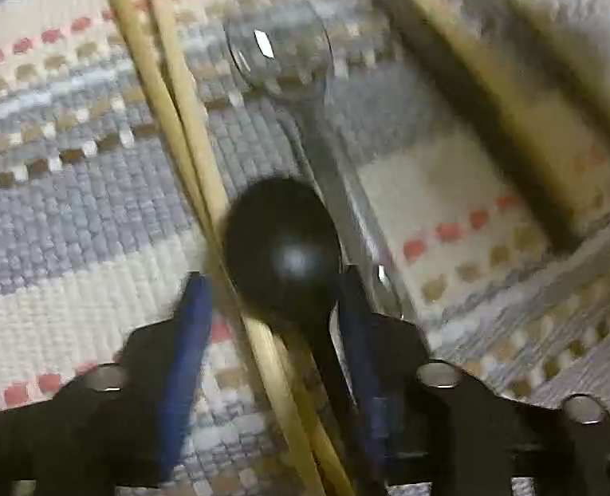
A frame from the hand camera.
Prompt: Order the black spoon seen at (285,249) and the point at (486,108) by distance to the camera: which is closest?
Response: The nearer one is the black spoon seen at (285,249).

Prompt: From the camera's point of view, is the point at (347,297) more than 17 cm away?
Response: no

